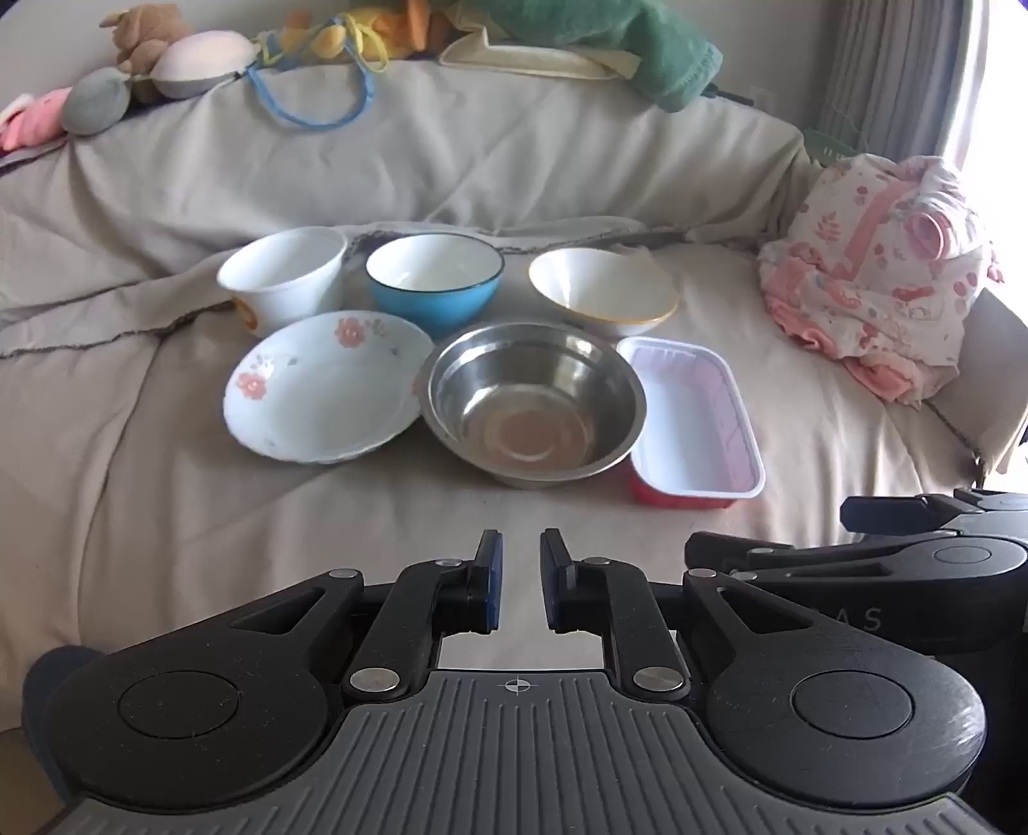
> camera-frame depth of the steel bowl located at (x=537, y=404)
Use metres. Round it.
About 0.42 metres.
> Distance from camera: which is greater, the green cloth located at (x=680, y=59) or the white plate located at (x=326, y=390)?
The green cloth.
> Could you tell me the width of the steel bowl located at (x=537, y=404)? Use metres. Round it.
About 0.17 metres.
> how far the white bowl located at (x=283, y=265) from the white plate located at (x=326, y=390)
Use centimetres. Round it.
20 centimetres or so.
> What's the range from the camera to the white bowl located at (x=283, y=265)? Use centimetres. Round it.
Estimated at 49 centimetres.
